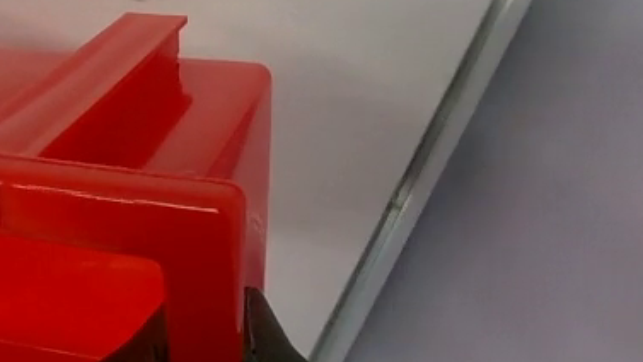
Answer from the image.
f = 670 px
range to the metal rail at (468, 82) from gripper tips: 17.5 centimeters
